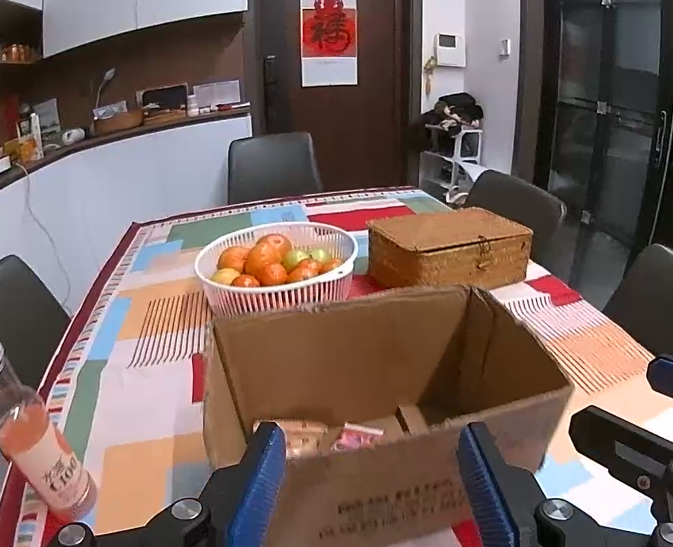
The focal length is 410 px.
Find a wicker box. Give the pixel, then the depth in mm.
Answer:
[450, 247], 590 mm

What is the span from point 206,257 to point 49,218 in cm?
122.4

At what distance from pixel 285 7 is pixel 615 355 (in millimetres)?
2376

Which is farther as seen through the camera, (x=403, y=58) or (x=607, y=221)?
(x=403, y=58)

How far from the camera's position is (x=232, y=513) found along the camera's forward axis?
0.076m

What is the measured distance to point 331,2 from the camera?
81.12 inches

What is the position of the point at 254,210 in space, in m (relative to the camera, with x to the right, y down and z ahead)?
(-0.227, -0.177, 1.115)

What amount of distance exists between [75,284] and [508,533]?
193.3 cm

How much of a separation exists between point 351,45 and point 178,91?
103.2 cm

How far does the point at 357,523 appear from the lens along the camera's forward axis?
0.790 ft

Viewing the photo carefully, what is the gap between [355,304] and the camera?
0.335 metres

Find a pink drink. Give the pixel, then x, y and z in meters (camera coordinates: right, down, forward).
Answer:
(29,428), at (-0.263, 0.117, 0.257)

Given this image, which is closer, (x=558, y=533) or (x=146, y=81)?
(x=558, y=533)

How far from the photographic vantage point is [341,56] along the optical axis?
2224 mm

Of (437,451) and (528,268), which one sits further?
(528,268)

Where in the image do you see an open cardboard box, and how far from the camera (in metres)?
(377,461), 0.209 metres

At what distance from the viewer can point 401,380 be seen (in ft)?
1.254

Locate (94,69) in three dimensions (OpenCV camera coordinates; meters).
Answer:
(-1.298, -1.124, 1.728)

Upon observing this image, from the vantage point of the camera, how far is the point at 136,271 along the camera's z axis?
0.806 m

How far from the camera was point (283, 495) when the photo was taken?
0.680 ft
